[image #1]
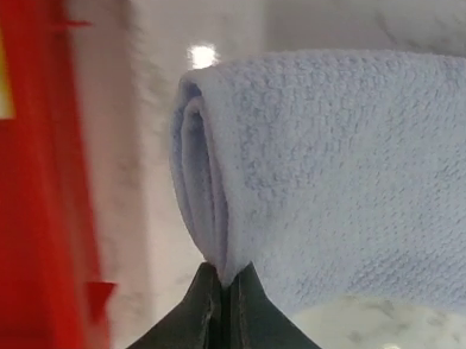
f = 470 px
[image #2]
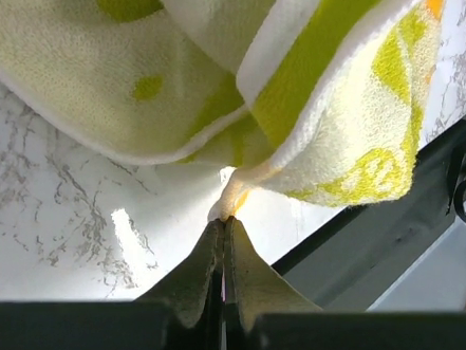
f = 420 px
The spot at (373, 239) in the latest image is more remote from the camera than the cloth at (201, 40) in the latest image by 20.0 centimetres.
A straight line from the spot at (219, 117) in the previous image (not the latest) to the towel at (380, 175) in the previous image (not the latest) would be 8.8 centimetres long.
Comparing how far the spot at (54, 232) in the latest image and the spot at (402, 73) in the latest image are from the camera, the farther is the spot at (54, 232) in the latest image.
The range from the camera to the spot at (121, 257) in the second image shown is 15.1 centimetres.
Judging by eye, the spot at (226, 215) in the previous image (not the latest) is 13.4 centimetres from the camera.
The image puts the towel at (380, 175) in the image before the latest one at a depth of 19.0 centimetres.
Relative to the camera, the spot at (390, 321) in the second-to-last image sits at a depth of 27.1 centimetres.
